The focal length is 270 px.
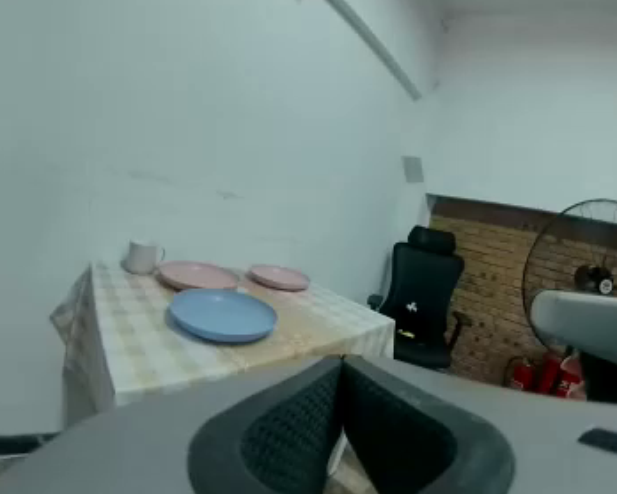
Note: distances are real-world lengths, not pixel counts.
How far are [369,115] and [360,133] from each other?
15.0cm

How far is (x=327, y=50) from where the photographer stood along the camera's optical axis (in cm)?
113.1

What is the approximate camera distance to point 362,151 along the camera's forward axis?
1.512 m

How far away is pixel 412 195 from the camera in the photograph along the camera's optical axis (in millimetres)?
1946

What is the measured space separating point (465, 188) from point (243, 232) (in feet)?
4.966

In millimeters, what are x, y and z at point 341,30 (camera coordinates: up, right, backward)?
(1143, 151, -1153)

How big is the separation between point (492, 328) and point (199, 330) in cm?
198.1

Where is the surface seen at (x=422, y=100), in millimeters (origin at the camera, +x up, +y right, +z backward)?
(1179, 900, -1831)

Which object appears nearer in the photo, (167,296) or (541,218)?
(167,296)

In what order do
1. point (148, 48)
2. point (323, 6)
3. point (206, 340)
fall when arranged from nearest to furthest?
point (206, 340), point (148, 48), point (323, 6)

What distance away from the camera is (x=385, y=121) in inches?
63.47

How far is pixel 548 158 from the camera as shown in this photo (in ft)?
4.165

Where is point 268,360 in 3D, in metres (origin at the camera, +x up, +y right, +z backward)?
(-0.219, -0.079, -0.499)

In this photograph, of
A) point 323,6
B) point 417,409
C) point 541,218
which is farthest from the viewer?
point 541,218

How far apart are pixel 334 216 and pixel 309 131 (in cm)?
48.7

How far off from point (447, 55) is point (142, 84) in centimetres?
232.1

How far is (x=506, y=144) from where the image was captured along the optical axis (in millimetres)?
1461

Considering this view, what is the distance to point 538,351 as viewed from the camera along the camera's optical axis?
142.7 centimetres

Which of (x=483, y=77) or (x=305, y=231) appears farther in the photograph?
(x=483, y=77)

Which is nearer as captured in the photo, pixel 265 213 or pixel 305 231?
pixel 265 213

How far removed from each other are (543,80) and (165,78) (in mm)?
2284

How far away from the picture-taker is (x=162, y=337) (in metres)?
0.478

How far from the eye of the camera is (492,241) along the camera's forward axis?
1706 millimetres
